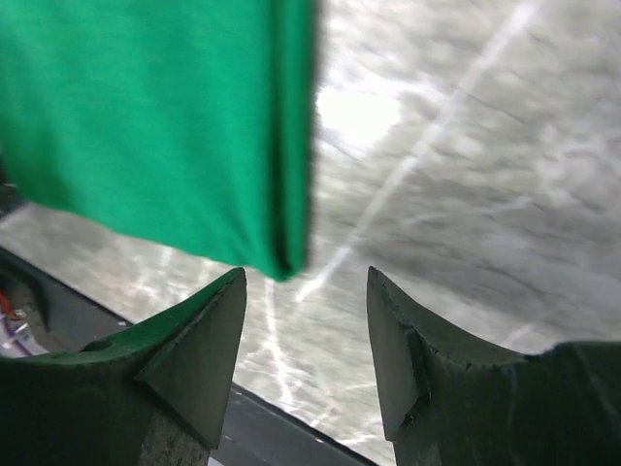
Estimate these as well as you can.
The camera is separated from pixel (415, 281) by 161 mm.
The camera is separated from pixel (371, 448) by 232 mm.
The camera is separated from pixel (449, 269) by 151 mm.
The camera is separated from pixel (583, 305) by 133 mm.
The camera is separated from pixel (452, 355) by 67 mm.
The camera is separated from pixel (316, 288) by 190 mm.
